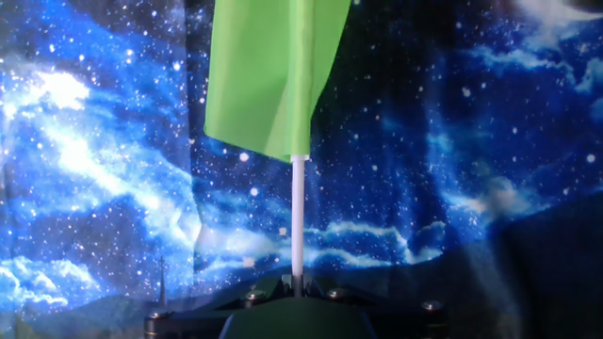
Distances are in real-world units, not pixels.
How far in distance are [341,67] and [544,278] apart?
301 mm

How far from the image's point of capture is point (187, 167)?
45.2 cm

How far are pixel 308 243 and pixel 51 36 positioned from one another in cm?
34.6

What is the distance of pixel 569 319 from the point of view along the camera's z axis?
444 mm

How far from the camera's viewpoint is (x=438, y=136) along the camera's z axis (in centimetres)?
43.5

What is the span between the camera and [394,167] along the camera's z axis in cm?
44.1

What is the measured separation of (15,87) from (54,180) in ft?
0.35

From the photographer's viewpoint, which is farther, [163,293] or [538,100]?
[163,293]

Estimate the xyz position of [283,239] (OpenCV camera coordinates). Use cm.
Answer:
(-2.3, 7.9, 45.3)

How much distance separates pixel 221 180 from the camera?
45.1cm

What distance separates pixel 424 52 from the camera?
431 mm

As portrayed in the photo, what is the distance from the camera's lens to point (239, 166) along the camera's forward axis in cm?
44.9

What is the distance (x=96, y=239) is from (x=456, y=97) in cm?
40.8

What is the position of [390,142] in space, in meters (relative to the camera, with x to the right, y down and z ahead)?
(0.089, -0.024, 0.439)

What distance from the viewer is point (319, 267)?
0.45 m

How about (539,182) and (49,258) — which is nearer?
(539,182)

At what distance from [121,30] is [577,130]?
0.48m

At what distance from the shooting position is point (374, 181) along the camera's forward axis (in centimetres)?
44.4

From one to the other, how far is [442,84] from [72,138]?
39.1cm

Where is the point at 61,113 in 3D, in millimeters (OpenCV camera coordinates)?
(-257, -55, 453)
